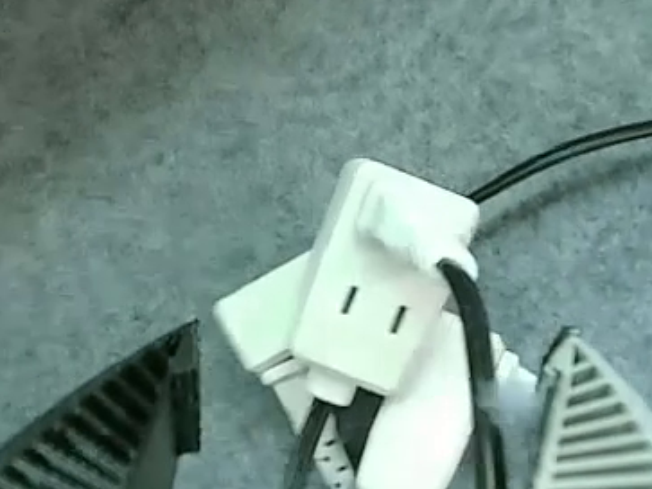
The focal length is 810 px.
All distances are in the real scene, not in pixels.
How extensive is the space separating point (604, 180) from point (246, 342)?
0.108 metres

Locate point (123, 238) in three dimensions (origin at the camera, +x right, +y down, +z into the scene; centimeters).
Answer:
(-6.3, -0.2, 24.6)

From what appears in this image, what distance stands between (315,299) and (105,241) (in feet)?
0.283

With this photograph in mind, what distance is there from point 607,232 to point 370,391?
78 mm

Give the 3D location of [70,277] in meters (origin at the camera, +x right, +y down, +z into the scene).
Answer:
(-0.079, 0.010, 0.245)

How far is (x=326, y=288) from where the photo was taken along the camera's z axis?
0.192 metres

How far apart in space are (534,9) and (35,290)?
0.172 metres

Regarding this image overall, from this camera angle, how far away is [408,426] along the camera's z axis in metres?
0.194

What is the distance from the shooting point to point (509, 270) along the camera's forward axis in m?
0.229

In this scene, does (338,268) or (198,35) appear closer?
(338,268)

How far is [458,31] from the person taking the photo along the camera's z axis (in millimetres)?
248

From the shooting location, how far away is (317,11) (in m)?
0.255

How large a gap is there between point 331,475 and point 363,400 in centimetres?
2.1

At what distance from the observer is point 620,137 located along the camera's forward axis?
22.9cm

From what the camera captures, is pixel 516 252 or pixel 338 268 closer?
pixel 338 268

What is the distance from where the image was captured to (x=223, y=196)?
9.64 inches

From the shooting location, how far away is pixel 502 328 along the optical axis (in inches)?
8.88

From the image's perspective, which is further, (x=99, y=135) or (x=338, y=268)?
(x=99, y=135)

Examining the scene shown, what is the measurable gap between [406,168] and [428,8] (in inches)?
2.00

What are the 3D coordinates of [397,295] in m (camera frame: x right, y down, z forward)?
(0.016, 0.012, 0.190)

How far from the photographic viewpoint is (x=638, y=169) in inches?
9.13
